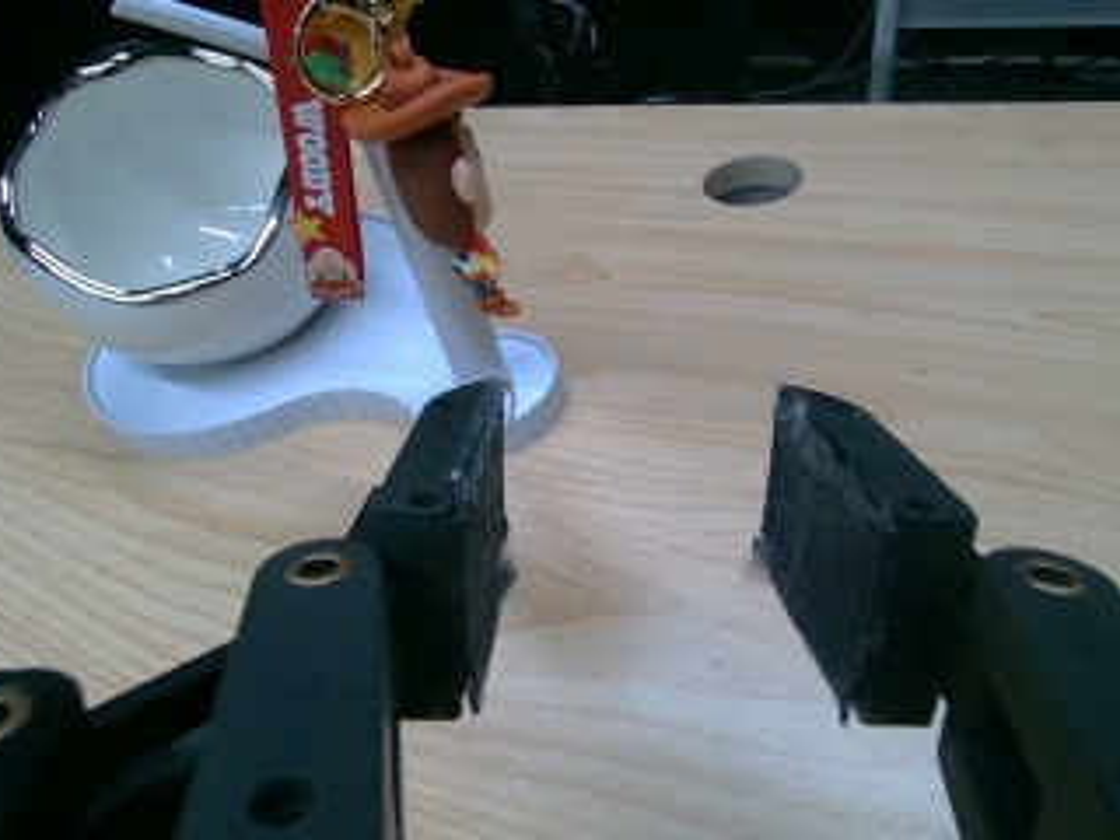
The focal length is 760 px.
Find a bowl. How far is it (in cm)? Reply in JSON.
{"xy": [148, 201], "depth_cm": 34.7}
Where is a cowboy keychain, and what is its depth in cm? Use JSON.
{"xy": [404, 96], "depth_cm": 18.0}
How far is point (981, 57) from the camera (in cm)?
176.9
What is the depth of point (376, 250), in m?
0.381
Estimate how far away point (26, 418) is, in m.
0.365
